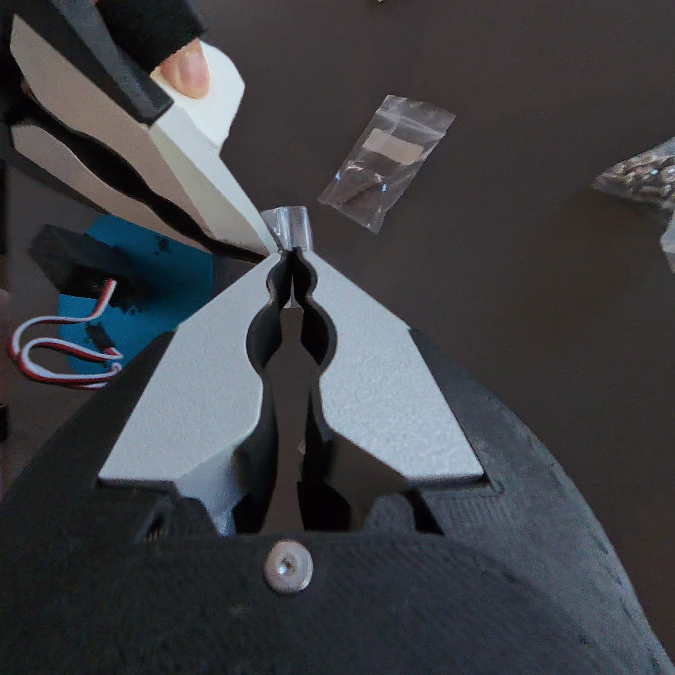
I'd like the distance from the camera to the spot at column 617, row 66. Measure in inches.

6 inches

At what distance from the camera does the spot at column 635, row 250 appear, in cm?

15 centimeters

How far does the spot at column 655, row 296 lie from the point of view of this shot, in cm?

15 centimeters

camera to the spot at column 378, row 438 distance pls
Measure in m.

0.07 meters

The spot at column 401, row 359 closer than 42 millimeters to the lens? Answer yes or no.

no

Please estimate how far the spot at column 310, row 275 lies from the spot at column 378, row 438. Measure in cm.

6 centimeters

